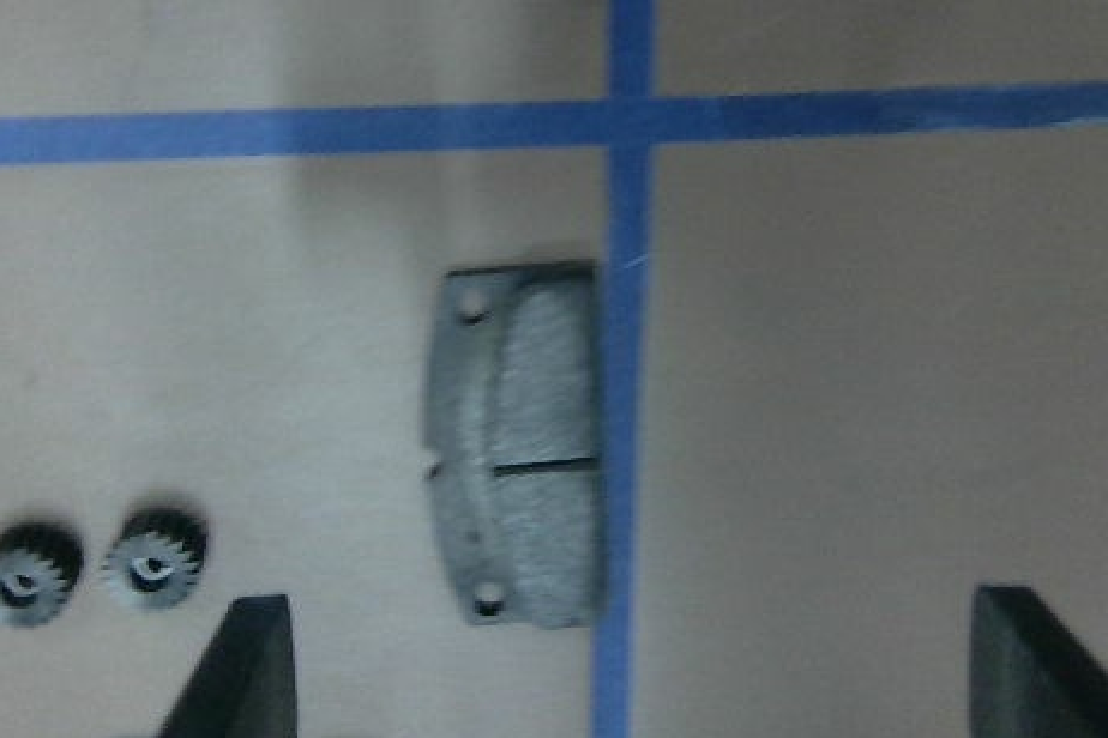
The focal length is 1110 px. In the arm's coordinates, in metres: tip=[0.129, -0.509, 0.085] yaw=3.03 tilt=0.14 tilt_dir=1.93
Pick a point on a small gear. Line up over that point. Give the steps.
Small gear: at (22, 581)
Spot straight below the gripper: (570, 376)
Error right in the image ≈ -0.128 m
Error up in the image ≈ -0.048 m
Image right, in the arm's axes = (cos(yaw), sin(yaw)) = (cos(3.03), sin(3.03)) = (-0.994, 0.111)
Image up, in the arm's axes = (-sin(yaw), cos(yaw)) = (-0.111, -0.994)
Move = error right · image right + error up · image up = -0.128 · (-0.994, 0.111) + (-0.048) · (-0.111, -0.994) = (0.133, 0.034) m
New position = tip + move = (0.129, -0.509) + (0.133, 0.034) = (0.262, -0.475) m
Length of the move = √(0.133² + 0.034²) = 0.137 m
Lined up before the move (within 0.02 m)? 0.137 ≥ 0.02, so no
